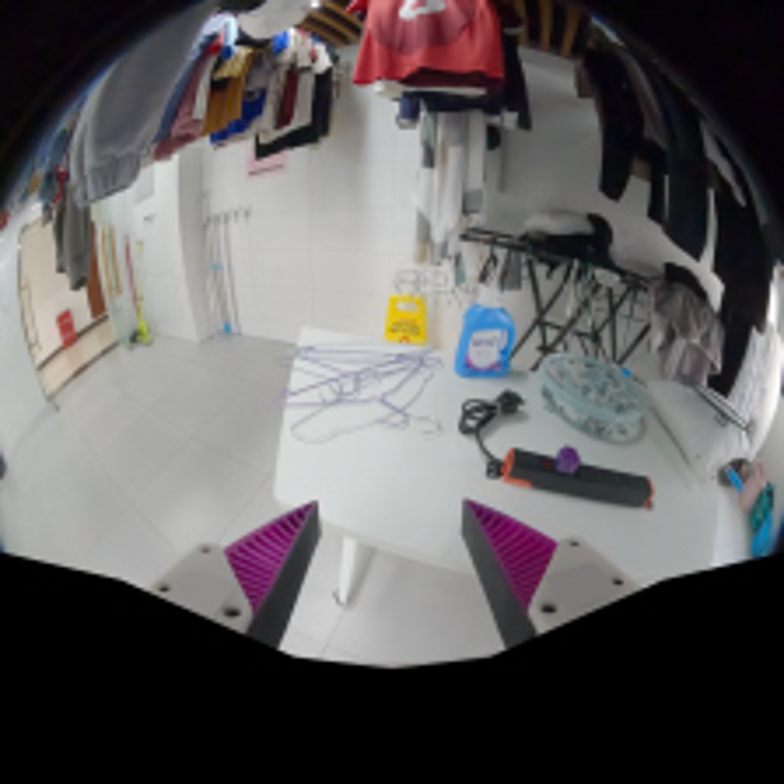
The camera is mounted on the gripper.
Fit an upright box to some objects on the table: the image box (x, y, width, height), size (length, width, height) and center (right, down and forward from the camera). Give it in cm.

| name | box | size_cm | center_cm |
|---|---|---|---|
| black power strip | [458, 392, 196, 116] | [43.5, 19.1, 4.4] | [30.1, 13.7, 48.5] |

